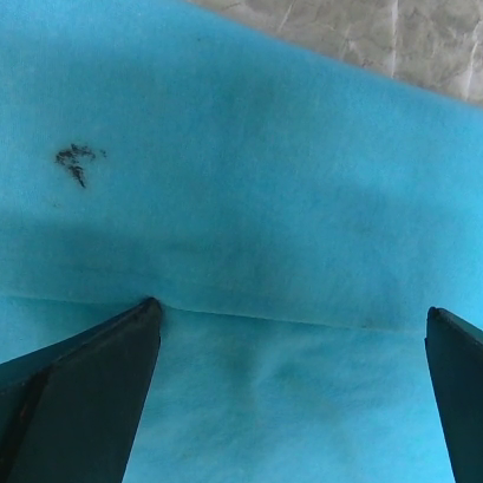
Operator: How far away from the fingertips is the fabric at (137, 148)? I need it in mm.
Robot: Estimated at 69 millimetres.
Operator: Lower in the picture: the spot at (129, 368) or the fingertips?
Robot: In the picture, the spot at (129, 368) appears lower than the fingertips.
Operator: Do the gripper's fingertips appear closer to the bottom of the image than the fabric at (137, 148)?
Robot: Yes.
